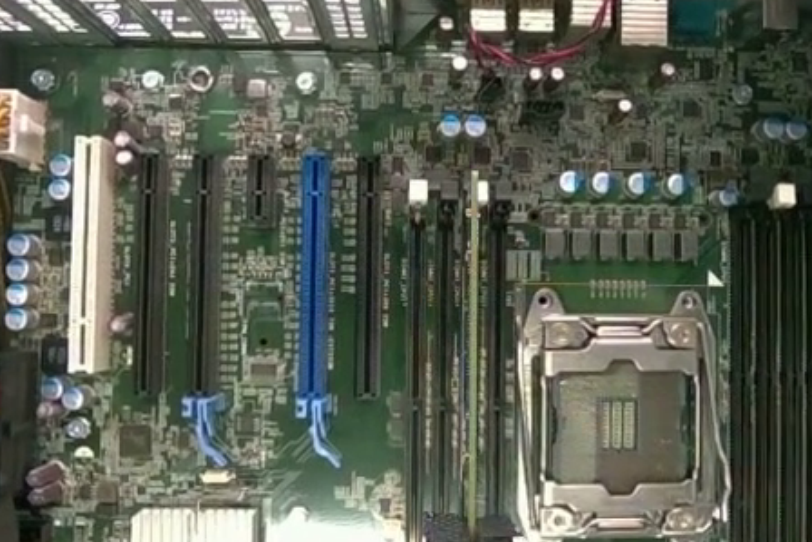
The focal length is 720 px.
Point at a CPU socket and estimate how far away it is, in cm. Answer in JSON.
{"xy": [624, 457], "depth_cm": 27.3}
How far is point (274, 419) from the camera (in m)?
0.27
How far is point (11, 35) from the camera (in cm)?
26.4
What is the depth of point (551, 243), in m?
0.27
